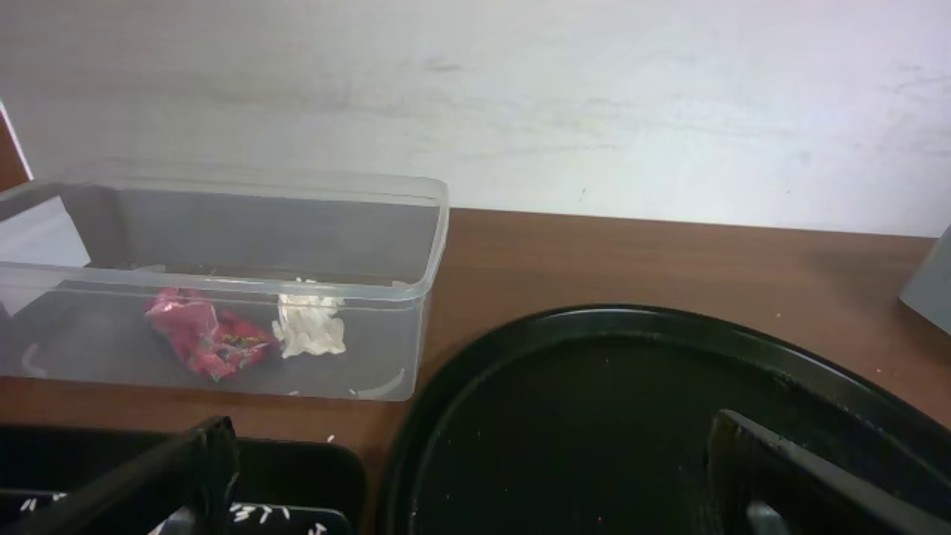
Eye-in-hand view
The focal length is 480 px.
How far ahead of your fingertips is the shallow black tray at pixel (553, 439), counting only the way the gripper faces?
The along-axis distance from the fingertips to the shallow black tray at pixel (553, 439) works out to 16.0 centimeters.
Could you tell me how far to the left or right the shallow black tray at pixel (553, 439) is from the fingers?
The off-center distance of the shallow black tray at pixel (553, 439) from the gripper centerline is 4.9 centimeters right.
